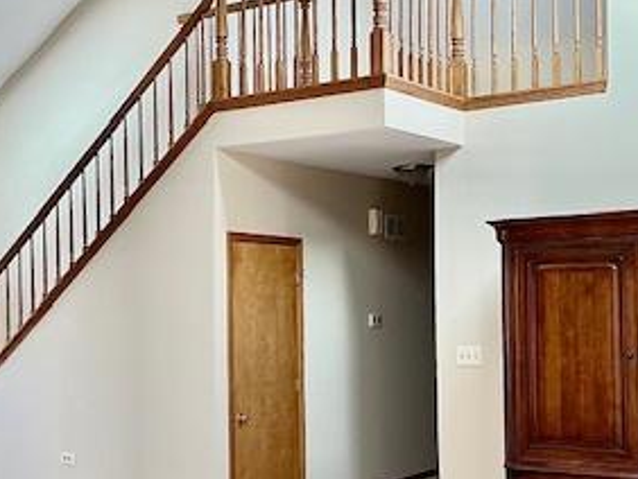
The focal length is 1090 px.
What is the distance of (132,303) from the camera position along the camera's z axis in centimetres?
686

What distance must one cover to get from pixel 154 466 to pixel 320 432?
1302 millimetres

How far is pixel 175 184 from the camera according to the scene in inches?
265

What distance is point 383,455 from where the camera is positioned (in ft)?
27.1

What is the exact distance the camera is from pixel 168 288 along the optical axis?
6718 mm

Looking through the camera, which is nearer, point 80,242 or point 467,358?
point 467,358

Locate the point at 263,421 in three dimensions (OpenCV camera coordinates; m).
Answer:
(-0.35, 1.15, 6.87)

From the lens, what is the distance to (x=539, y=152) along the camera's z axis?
6.47m

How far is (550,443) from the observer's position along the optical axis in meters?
5.58

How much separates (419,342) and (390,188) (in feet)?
4.24

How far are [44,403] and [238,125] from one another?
233 cm

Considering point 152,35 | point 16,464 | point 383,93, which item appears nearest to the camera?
point 383,93

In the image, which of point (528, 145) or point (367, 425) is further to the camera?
point (367, 425)

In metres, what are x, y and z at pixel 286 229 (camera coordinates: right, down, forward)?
(-0.22, -0.06, 7.17)

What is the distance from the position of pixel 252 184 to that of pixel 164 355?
3.98 feet

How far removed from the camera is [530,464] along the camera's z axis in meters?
5.61

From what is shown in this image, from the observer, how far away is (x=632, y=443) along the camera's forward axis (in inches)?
211

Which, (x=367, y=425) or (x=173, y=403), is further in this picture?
(x=367, y=425)

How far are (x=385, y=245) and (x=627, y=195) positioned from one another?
96.9 inches

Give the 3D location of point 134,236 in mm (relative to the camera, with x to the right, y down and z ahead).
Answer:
(-1171, -22, 6882)

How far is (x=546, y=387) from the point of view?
5616mm

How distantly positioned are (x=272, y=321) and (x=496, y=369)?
1445mm

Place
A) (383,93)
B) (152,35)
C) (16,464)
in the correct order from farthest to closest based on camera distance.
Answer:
(152,35) → (16,464) → (383,93)
